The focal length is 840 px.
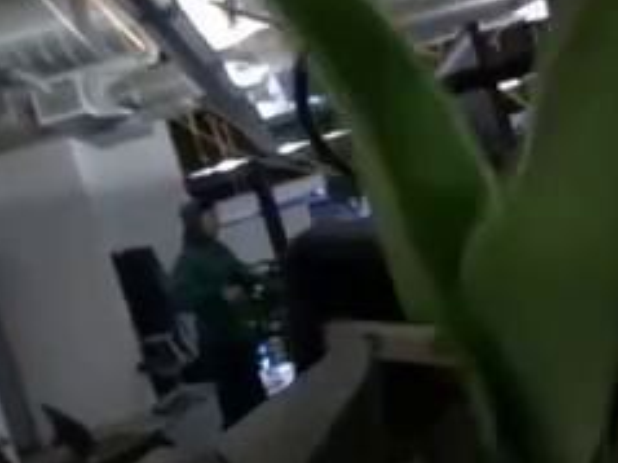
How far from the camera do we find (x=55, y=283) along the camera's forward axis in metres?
5.532

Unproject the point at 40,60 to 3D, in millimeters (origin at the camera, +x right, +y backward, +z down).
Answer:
(-1469, -4950, -951)

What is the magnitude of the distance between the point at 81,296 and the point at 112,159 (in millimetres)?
885

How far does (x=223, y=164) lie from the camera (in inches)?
214.08

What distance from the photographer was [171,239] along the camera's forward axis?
5.478 metres

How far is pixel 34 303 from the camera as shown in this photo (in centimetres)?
553.1

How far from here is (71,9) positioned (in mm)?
4548

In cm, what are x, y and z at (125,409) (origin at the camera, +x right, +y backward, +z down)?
(-109.5, -535.8, 109.1)

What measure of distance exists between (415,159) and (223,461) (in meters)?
0.045

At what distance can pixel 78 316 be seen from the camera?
547.7 centimetres

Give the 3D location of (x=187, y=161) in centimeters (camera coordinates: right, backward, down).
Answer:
(-74.4, -550.6, -44.2)

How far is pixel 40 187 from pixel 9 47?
3.795 feet

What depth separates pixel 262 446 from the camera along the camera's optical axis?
2.98 inches

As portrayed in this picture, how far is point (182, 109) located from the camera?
554.7 cm

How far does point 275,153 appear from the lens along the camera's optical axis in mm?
5352
